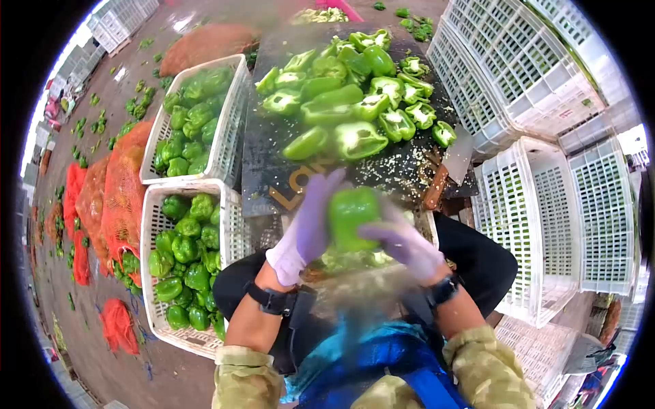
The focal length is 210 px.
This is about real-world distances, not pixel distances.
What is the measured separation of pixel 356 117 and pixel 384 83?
0.432 feet

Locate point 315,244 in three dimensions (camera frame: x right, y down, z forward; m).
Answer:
(-0.026, 0.037, 0.298)

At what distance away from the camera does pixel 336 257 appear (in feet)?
1.842

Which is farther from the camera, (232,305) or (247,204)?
(247,204)

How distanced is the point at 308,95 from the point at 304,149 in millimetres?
173

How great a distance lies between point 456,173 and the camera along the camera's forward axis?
0.470 m

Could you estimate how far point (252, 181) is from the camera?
0.461 metres

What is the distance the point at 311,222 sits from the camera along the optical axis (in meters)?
0.278

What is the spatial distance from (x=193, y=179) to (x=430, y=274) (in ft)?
1.967

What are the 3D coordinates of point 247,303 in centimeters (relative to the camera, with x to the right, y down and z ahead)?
(-12.3, 12.0, 26.3)

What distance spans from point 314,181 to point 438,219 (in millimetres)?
516

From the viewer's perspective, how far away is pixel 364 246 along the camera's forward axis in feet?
0.942

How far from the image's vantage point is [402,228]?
282 millimetres

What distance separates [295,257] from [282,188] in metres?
0.225

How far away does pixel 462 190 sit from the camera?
1.519 ft

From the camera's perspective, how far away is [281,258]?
0.274m

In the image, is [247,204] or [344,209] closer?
[344,209]

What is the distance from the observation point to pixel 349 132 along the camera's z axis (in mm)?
432

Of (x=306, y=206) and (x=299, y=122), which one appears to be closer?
(x=306, y=206)

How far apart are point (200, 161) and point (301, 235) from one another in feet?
1.782

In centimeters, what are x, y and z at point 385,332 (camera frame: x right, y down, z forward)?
(10.1, 22.4, 36.0)
